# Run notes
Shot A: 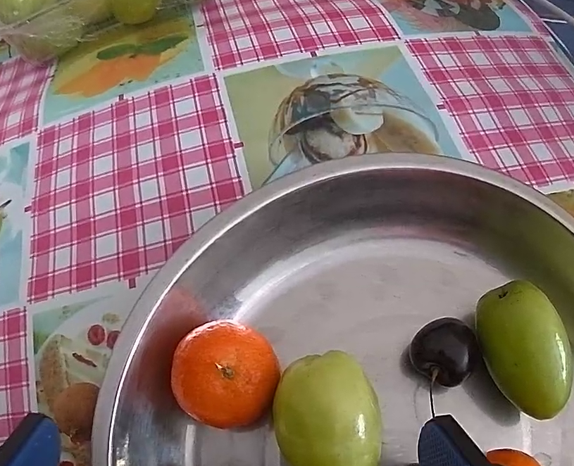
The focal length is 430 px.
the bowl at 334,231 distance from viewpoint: 0.188 m
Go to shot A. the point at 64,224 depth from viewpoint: 0.214 m
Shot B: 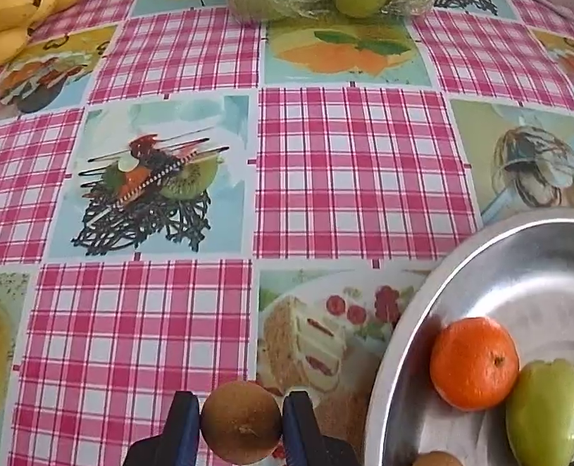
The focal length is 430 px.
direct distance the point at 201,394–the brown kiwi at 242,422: 0.080 m
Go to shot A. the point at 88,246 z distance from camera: 0.207 m
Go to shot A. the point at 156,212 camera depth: 0.213 m
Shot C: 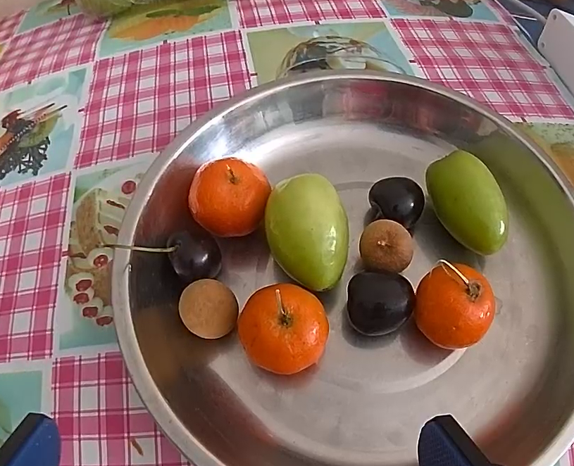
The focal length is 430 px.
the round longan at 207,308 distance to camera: 0.181 m
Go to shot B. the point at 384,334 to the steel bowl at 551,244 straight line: 0.101 m
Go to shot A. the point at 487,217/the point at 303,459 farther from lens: The point at 487,217
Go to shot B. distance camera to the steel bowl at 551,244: 0.194 m
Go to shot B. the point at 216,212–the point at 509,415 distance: 0.176 m
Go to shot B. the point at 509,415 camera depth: 0.155 m
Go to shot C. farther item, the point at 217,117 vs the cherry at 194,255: The point at 217,117
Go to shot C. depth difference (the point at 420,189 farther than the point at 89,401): 0.037 m
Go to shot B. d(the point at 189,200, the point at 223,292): 0.060 m
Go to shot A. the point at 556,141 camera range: 0.222 m
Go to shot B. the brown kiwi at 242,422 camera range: 0.111 m
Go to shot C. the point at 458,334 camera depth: 0.165 m
